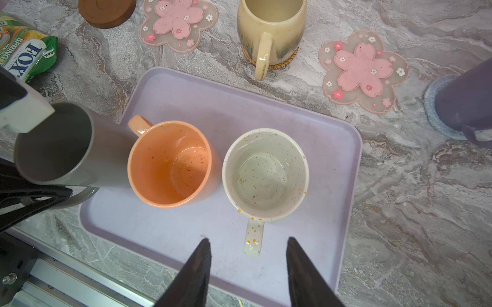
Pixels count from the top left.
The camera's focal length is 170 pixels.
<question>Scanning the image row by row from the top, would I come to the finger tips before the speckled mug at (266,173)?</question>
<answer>No.</answer>
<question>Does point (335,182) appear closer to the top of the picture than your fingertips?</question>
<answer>Yes.</answer>
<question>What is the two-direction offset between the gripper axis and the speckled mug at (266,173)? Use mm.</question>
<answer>You'd move 29 millimeters to the right and 59 millimeters down.</answer>
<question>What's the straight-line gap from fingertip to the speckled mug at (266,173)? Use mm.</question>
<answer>Something like 173 millimeters.</answer>
